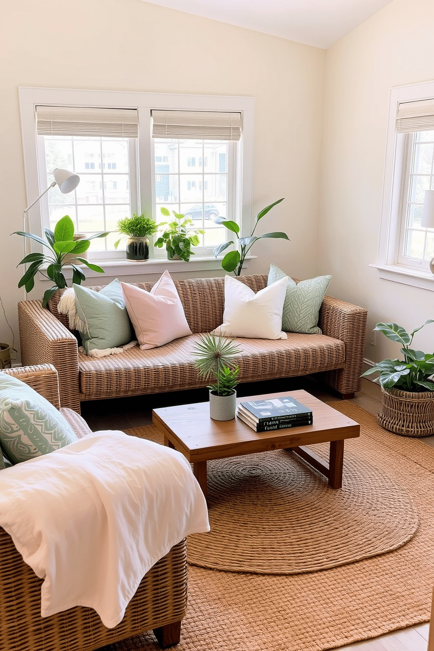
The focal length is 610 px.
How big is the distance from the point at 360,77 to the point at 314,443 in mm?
2851

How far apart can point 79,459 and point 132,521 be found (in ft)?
0.79

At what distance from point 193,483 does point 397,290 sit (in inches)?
112

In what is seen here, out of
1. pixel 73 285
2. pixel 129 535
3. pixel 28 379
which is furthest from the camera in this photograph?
pixel 73 285

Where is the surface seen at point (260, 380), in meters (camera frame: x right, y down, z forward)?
(0.28, 0.35, 3.82)

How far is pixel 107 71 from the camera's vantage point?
13.8 feet

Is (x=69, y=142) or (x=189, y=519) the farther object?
(x=69, y=142)

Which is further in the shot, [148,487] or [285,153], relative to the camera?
[285,153]

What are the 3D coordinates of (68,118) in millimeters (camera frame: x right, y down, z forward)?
(-1018, -1417, 4160)

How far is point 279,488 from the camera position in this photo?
9.68 feet

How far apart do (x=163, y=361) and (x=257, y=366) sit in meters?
0.58

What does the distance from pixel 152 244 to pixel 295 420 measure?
2.35 metres

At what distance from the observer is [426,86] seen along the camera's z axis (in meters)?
3.79

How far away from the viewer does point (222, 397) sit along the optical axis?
2814 mm

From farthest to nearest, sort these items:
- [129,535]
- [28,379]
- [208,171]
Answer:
1. [208,171]
2. [28,379]
3. [129,535]

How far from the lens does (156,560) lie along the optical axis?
1.75 metres

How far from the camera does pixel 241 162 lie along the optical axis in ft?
15.6

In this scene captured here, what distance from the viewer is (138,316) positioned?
12.6ft

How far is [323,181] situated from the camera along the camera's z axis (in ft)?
16.5

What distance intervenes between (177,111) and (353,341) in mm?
2098

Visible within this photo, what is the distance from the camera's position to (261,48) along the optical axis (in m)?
4.59

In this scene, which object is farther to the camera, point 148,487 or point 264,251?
point 264,251

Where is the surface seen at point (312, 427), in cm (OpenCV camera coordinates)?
(44, 47, 280)
